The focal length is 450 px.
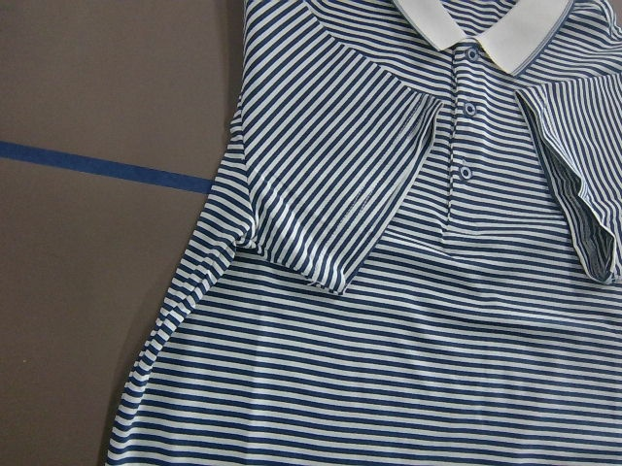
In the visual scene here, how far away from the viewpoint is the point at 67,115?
281mm

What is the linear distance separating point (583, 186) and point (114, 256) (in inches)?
13.38

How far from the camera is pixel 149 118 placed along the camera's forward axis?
0.960 feet

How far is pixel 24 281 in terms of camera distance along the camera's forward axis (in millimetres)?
258

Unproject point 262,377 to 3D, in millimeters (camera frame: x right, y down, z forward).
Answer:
(-30, 87, 278)

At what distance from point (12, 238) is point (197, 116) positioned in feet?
0.436

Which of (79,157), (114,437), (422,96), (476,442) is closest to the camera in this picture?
(114,437)

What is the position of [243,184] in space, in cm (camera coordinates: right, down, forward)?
(-4.4, -3.3, 29.4)

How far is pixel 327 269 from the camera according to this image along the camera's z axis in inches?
11.63

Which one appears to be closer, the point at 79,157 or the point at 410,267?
the point at 79,157

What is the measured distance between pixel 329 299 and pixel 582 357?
0.200m

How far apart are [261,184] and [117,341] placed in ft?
0.421

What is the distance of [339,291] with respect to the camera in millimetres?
290

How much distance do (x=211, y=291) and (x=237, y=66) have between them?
15.7 cm

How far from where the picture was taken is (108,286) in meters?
0.268

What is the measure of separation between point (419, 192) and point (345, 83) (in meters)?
0.096

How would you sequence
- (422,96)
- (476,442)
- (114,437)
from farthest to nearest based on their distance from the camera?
(422,96) → (476,442) → (114,437)

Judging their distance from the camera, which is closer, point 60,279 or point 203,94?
point 60,279

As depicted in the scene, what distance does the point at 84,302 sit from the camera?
10.38 inches

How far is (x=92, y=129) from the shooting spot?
283 millimetres

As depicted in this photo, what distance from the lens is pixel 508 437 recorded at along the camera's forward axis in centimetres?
31.1

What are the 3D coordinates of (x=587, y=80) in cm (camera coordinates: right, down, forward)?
(23.4, -13.2, 38.2)

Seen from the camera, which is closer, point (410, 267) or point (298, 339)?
point (298, 339)
